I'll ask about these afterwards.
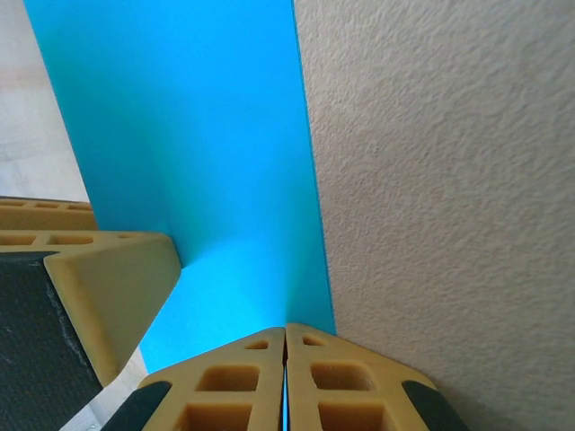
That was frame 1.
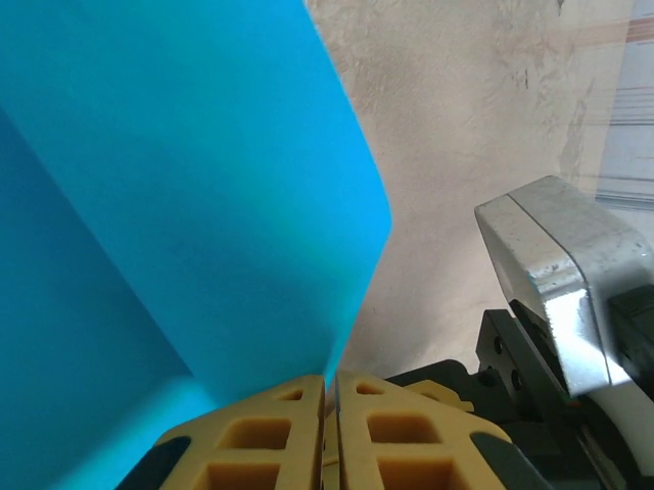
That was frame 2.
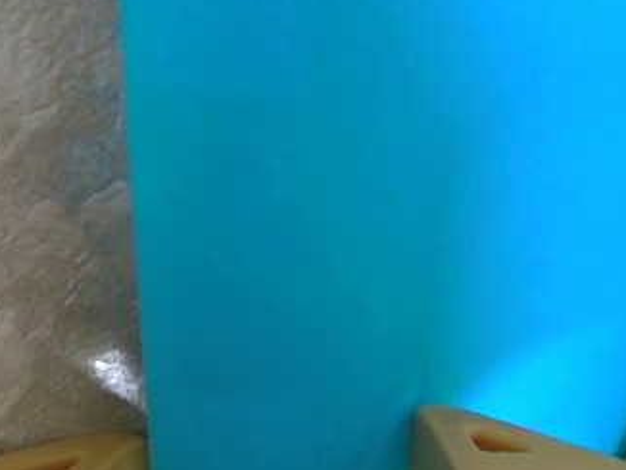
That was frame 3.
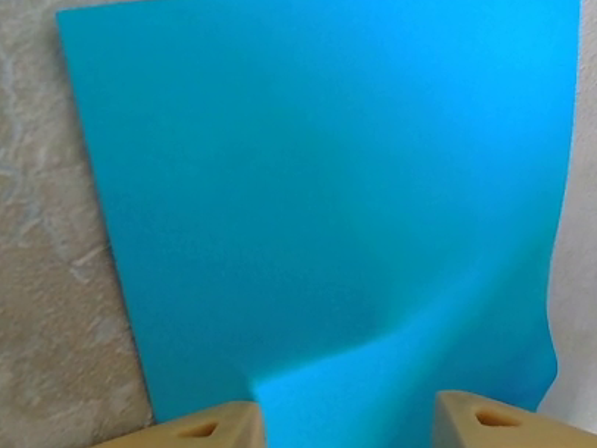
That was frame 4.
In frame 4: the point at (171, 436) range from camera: 7.8 centimetres
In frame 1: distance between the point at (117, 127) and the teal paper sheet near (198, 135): 3.2 centimetres
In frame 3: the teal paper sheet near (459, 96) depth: 8.1 centimetres
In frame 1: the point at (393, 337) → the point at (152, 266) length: 6.8 centimetres
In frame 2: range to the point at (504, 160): 23.8 centimetres
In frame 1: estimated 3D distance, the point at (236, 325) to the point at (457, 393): 6.6 centimetres
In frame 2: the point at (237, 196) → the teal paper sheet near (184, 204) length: 1.4 centimetres
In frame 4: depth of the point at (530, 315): 13.8 centimetres
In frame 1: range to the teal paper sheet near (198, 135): 8.9 centimetres
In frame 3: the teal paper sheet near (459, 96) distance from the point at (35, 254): 4.7 centimetres
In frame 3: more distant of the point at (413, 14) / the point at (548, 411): the point at (548, 411)
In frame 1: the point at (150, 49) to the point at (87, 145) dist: 4.3 centimetres
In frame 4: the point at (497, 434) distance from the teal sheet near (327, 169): 4.4 centimetres
